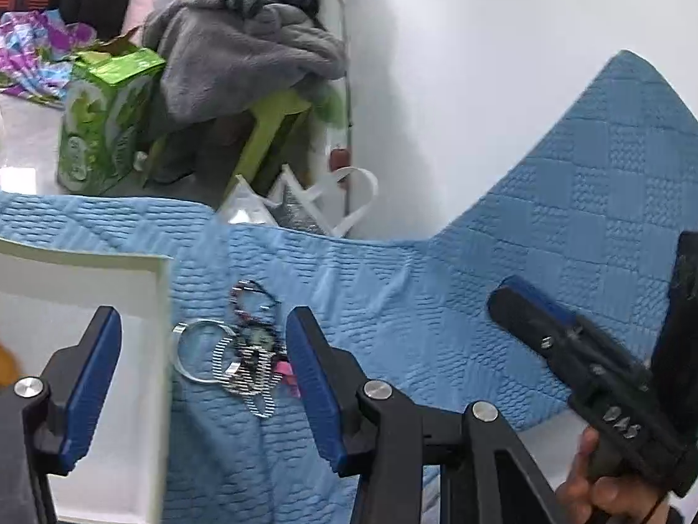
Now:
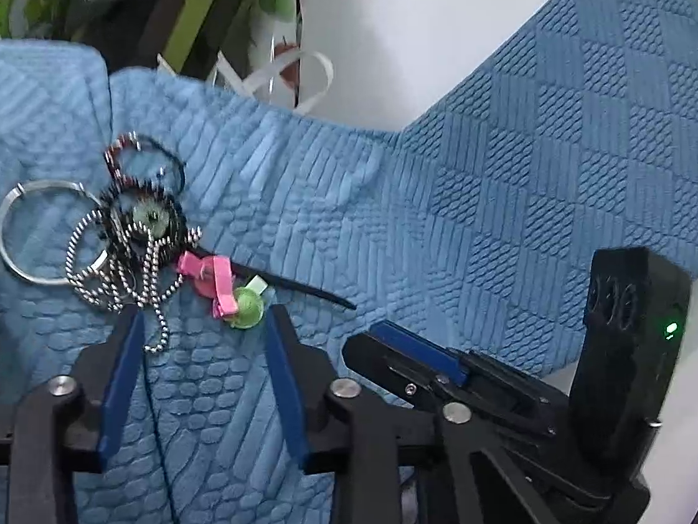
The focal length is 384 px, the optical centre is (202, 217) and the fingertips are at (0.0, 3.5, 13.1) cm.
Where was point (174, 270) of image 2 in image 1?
[275, 371]
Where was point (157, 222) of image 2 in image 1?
[267, 344]
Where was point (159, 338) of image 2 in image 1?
[267, 409]
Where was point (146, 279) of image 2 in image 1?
[260, 378]
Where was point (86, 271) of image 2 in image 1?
[228, 375]
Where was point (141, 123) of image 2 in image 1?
[248, 271]
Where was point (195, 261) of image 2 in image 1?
[287, 365]
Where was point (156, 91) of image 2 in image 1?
[255, 243]
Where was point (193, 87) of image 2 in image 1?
[279, 235]
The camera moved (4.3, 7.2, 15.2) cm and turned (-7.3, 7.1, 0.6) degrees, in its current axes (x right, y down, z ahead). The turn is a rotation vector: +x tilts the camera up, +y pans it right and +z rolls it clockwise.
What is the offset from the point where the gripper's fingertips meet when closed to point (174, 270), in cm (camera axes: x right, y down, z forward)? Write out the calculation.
In image 1: (275, 371)
Lens distortion: too large to triangulate
Estimated depth ≈ 21.2 cm
Right of the camera = (x − centre x) × depth ÷ focal length = (174 − 202) × 21.2 ÷ 384 = -1.5 cm
Down from the camera = (y − centre y) × depth ÷ focal length = (270 − 217) × 21.2 ÷ 384 = 2.9 cm
Offset = (right, down, depth) − fingertips = (-1.5, 2.9, 21.2) − (0.0, 3.5, 13.1) = (-1.5, -0.6, 8.1) cm
Would closing now pinch that exact spot? no
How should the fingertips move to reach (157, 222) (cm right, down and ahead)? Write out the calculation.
In image 1: (267, 344)
Lens distortion: too large to triangulate
Estimated depth ≈ 21.7 cm
Right of the camera = (x − centre x) × depth ÷ focal length = (157 − 202) × 21.7 ÷ 384 = -2.5 cm
Down from the camera = (y − centre y) × depth ÷ focal length = (222 − 217) × 21.7 ÷ 384 = 0.3 cm
Offset = (right, down, depth) − fingertips = (-2.5, 0.3, 21.7) − (0.0, 3.5, 13.1) = (-2.5, -3.2, 8.6) cm
Would closing now pinch that exact spot? no
